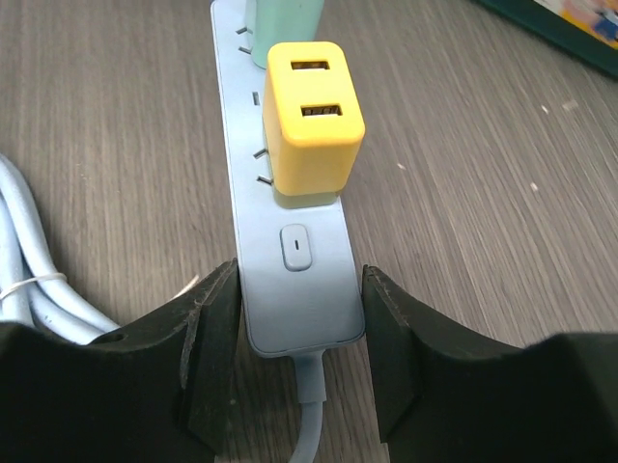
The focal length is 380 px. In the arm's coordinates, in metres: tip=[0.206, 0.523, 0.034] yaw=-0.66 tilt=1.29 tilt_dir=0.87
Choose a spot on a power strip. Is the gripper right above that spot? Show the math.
Power strip: at (301, 294)
Spot straight below the gripper: (303, 276)
Gap right in the image ≈ -0.002 m
Gap up in the image ≈ -0.010 m
Image right, in the arm's axes = (cos(yaw), sin(yaw)) = (cos(-0.66), sin(-0.66)) = (0.790, -0.613)
Image up, in the arm's axes = (-sin(yaw), cos(yaw)) = (0.613, 0.790)
Move = gap right × image right + gap up × image up = -0.002 × (0.790, -0.613) + (-0.010) × (0.613, 0.790) = (-0.008, -0.007) m
Goal = tip + move = (0.206, 0.523) + (-0.008, -0.007) = (0.198, 0.516) m
Distance to move = √((-0.008)² + (-0.007)²) = 0.011 m
Lined up (within 0.02 m)? 0.011 < 0.02, so yes
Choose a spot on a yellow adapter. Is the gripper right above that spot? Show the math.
Yellow adapter: at (314, 125)
Spot straight below the gripper: (303, 276)
Gap right in the image ≈ -0.003 m
Gap up in the image ≈ 0.028 m
Image right, in the arm's axes = (cos(yaw), sin(yaw)) = (cos(-0.66), sin(-0.66)) = (0.790, -0.613)
Image up, in the arm's axes = (-sin(yaw), cos(yaw)) = (0.613, 0.790)
Move = gap right × image right + gap up × image up = -0.003 × (0.790, -0.613) + 0.028 × (0.613, 0.790) = (0.015, 0.024) m
Goal = tip + move = (0.206, 0.523) + (0.015, 0.024) = (0.221, 0.547) m
Distance to move = √(0.015² + 0.024²) = 0.028 m
Lined up (within 0.02 m)? 0.028 ≥ 0.02, so no
